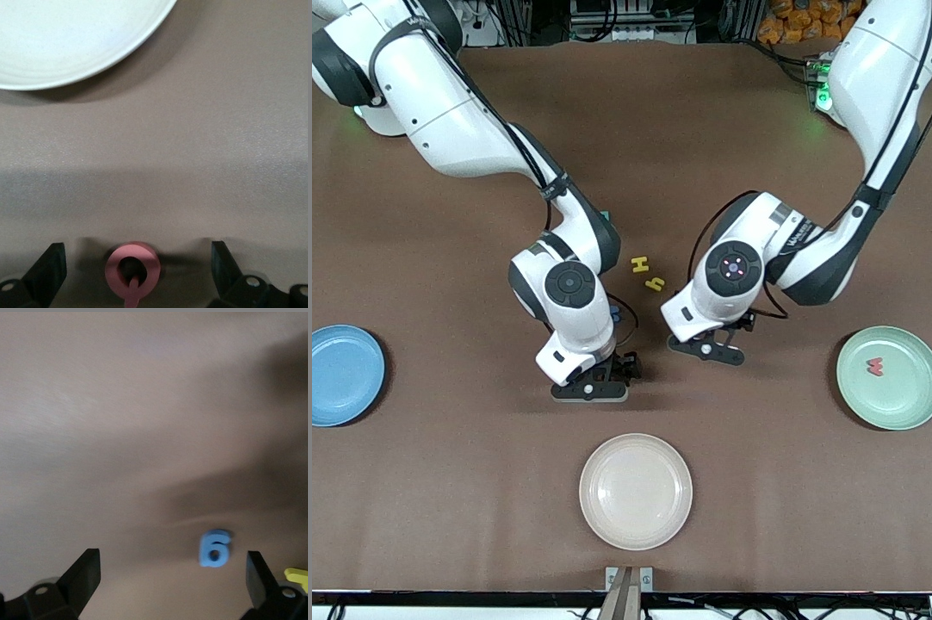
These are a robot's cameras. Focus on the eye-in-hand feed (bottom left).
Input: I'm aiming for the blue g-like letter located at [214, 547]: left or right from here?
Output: Right
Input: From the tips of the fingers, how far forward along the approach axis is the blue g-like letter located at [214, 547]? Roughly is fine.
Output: 0.05 meters
